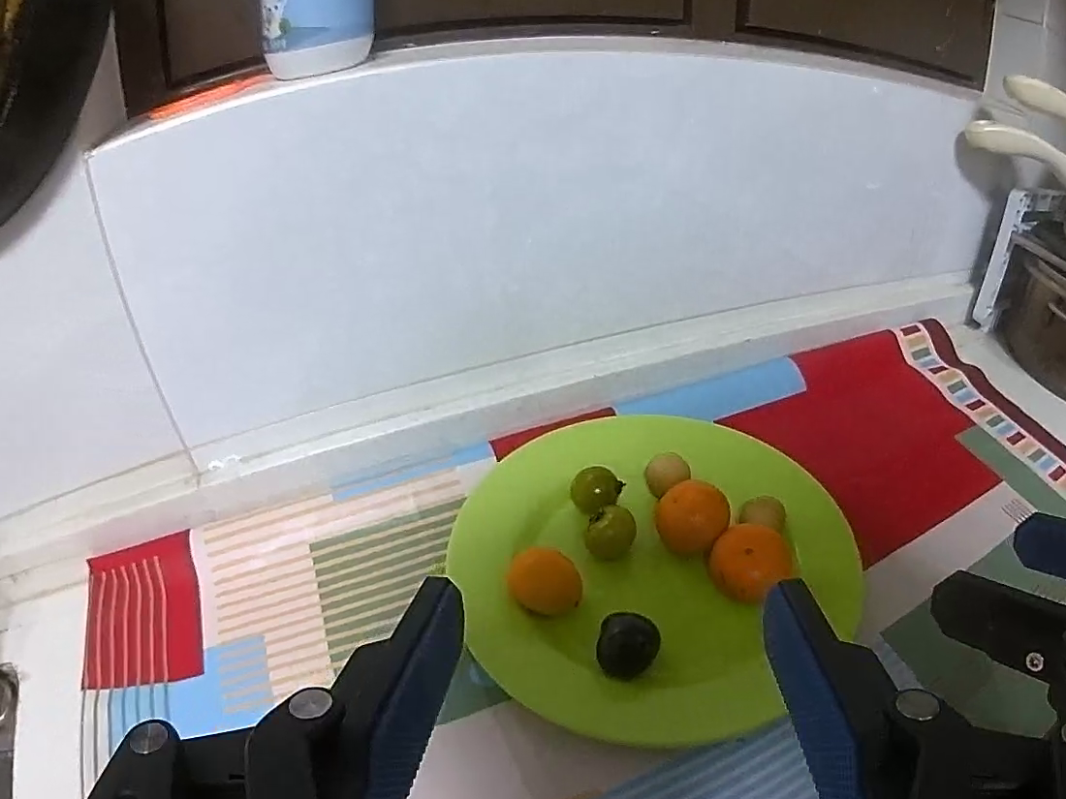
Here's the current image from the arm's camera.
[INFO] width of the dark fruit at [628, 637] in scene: 27 mm.
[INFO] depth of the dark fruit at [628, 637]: 254 mm.
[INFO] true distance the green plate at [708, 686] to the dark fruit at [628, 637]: 45 mm.
